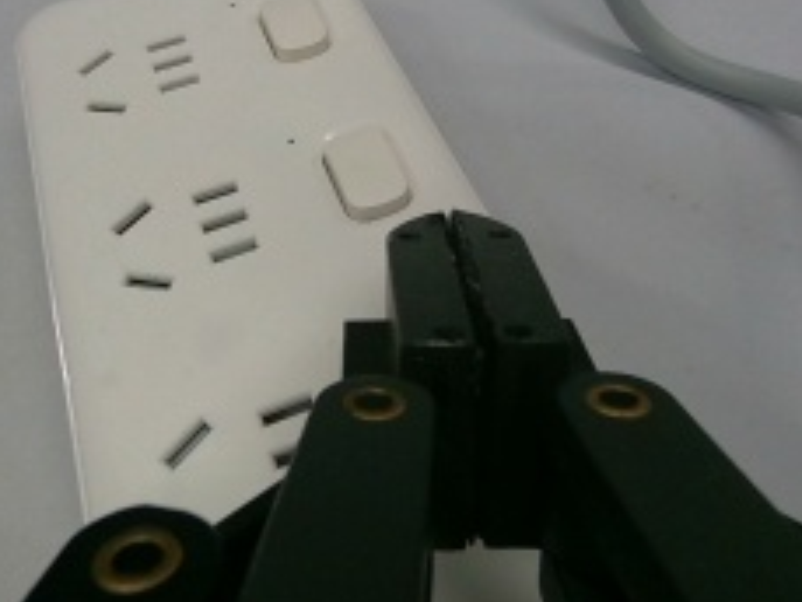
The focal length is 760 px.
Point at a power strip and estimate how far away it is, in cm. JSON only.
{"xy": [239, 152], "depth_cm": 13.3}
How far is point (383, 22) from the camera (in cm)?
19.4
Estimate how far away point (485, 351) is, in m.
0.077
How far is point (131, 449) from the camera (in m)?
0.103
